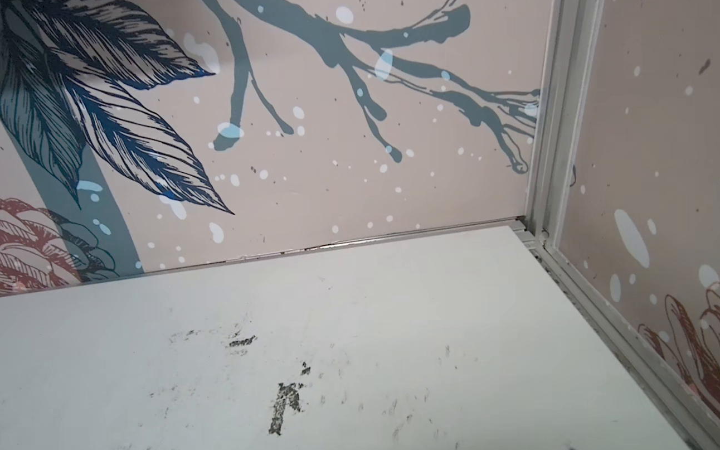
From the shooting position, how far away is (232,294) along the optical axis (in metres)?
0.439

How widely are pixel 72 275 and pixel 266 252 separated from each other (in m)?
0.270

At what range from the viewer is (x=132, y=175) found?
49.1 centimetres

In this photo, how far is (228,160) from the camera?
19.36 inches

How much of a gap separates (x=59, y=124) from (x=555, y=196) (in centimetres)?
62.2

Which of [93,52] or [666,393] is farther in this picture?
[93,52]

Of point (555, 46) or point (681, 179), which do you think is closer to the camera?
point (681, 179)

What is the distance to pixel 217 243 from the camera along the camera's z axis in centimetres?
53.1

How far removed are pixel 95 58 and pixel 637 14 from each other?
0.550 meters

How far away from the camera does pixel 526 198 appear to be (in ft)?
1.734

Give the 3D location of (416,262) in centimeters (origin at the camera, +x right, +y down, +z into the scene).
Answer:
(6.9, 4.4, 45.0)

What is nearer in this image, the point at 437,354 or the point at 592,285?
the point at 437,354

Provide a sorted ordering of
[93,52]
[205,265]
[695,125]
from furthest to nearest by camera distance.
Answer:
1. [205,265]
2. [93,52]
3. [695,125]

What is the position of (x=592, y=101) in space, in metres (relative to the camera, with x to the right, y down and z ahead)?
(0.261, -0.128, 0.422)

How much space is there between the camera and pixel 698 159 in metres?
0.294

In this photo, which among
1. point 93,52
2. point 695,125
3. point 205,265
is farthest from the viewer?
point 205,265

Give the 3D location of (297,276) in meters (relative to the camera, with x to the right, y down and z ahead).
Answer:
(-0.074, 0.060, 0.453)

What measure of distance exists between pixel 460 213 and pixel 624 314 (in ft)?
0.752

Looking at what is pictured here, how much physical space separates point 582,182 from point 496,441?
12.87 inches

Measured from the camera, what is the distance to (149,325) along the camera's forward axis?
16.10 inches

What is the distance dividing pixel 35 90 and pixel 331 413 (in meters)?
0.468

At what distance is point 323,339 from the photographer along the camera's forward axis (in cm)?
36.0

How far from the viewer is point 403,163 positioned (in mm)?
504
